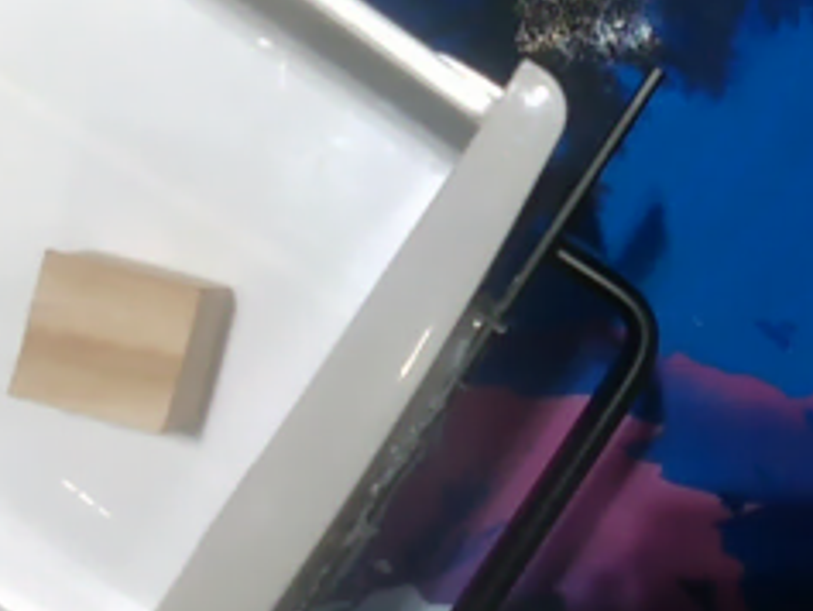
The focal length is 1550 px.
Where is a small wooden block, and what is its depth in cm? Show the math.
Location: (121, 344)
Endpoints: (27, 318), (214, 365)
Apparent span = √((214 − 27)² + (365 − 318)²) = 193 px
Real span ≈ 3.6 cm
Distance = focal length × real span ÷ apparent span = 1550 × 3.6 ÷ 193 = 28.9 cm
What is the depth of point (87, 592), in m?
0.330
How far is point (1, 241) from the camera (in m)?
0.327
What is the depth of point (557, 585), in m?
0.432
